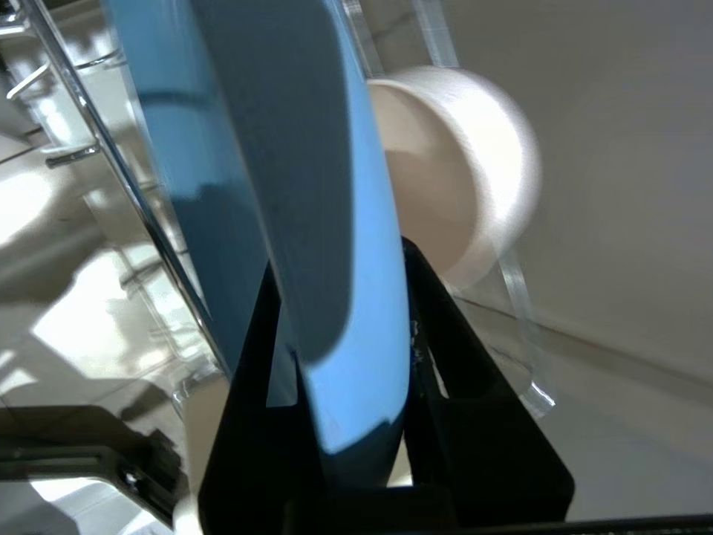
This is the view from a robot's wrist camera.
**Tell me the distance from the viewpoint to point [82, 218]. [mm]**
692mm

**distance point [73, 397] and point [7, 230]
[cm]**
27.5cm

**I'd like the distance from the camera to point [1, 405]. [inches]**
27.8in

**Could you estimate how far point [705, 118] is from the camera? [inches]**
10.5in

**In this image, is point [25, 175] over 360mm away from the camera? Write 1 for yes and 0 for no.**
1

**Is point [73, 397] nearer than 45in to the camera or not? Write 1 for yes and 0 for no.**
1

